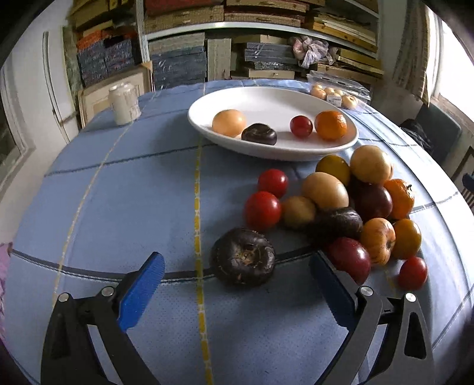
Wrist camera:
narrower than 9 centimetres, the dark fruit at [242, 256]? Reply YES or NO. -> YES
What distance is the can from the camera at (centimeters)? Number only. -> 26.3
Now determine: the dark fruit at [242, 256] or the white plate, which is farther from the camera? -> white plate
